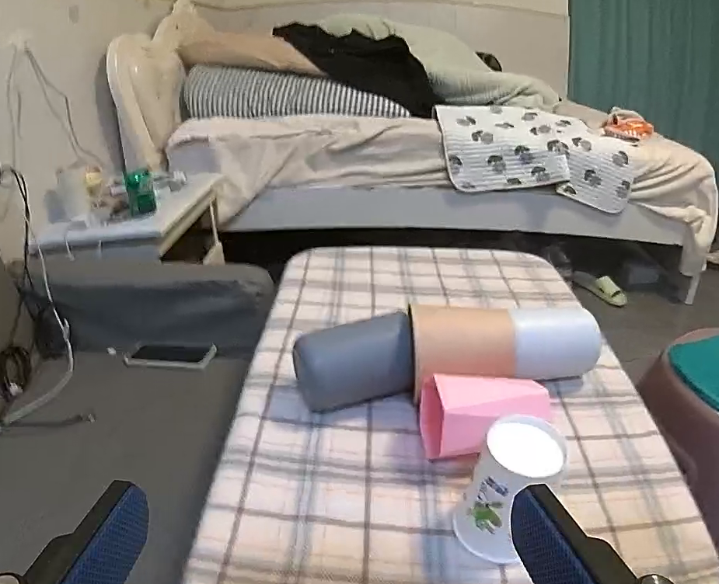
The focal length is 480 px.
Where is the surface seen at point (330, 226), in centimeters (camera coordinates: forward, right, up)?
(153.2, -9.1, 21.2)

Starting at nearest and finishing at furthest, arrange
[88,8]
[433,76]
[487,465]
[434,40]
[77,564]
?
[77,564] → [487,465] → [88,8] → [433,76] → [434,40]

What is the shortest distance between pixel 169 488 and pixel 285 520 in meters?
0.337

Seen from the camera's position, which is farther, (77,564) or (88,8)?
(88,8)

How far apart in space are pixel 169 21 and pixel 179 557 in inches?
76.79

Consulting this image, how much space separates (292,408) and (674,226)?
165.4cm

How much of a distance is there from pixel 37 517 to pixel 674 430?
2.843 feet

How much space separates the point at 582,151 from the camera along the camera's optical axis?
1.403m

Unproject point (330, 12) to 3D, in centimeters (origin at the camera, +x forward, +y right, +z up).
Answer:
(252.5, -14.2, 169.7)

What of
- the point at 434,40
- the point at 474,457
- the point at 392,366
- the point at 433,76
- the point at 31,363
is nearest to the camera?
the point at 474,457

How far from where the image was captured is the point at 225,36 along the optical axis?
5.470 feet

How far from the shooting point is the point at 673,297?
1.691 meters

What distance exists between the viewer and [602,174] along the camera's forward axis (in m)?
1.415

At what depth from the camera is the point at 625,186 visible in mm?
1422

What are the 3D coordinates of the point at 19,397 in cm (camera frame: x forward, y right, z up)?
(70.1, -62.2, -17.4)

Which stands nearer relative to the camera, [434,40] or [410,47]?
[410,47]

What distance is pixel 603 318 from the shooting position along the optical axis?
154.0 cm

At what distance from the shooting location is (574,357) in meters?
0.421

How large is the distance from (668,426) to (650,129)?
1616 millimetres

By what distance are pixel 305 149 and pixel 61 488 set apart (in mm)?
1193

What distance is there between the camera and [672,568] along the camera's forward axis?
0.247m

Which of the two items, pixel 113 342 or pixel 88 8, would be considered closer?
pixel 113 342

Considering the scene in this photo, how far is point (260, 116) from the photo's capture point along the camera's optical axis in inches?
61.02
